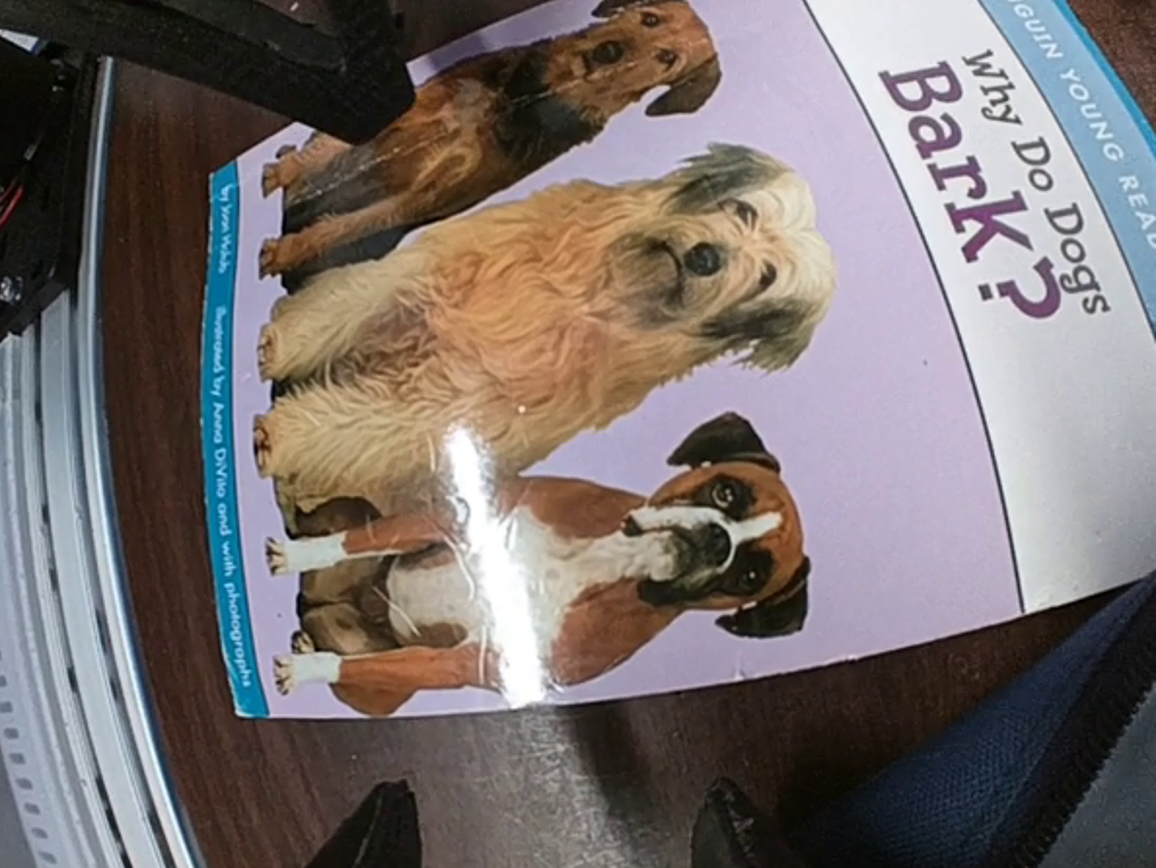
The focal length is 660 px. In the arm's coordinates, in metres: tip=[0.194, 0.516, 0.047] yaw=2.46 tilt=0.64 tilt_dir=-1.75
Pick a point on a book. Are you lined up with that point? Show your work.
Book: at (650, 368)
Where the gripper would land if lowered vertically: (605, 759)
Offset right in the picture ≈ 0.011 m
Offset up in the picture ≈ 0.075 m
Picture right, in the arm's axes = (cos(yaw), sin(yaw)) = (cos(2.46), sin(2.46)) = (-0.777, 0.630)
Picture up, in the arm's axes = (-sin(yaw), cos(yaw)) = (-0.630, -0.777)
Move = offset right × picture right + offset up × picture up = 0.011 × (-0.777, 0.630) + 0.075 × (-0.630, -0.777) = (-0.056, -0.051) m
New position = tip + move = (0.194, 0.516) + (-0.056, -0.051) = (0.138, 0.465) m
Length of the move = √((-0.056)² + (-0.051)²) = 0.076 m
Lined up (within 0.02 m)? 0.076 ≥ 0.02, so no
